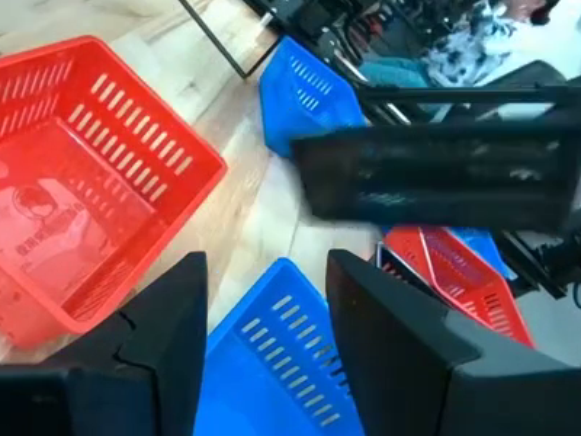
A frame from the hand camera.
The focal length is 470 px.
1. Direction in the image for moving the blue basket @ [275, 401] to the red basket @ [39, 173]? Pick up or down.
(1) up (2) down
1
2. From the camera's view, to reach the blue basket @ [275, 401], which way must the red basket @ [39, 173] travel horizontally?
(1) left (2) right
2
